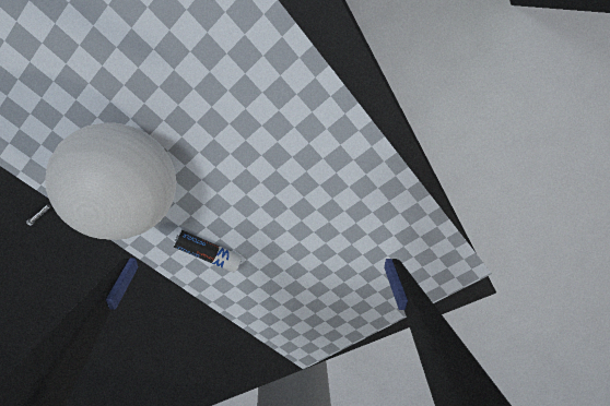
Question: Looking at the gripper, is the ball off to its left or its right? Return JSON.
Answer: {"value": "left"}

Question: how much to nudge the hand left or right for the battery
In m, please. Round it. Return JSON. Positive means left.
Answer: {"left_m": 0.05}

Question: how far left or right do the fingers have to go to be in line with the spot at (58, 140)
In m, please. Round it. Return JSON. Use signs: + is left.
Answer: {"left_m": 0.14}

